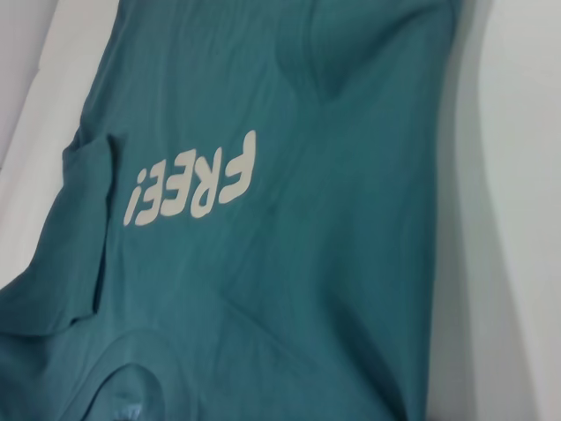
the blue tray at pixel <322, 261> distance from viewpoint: not in view
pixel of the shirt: <289, 263>
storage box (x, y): storage box not found
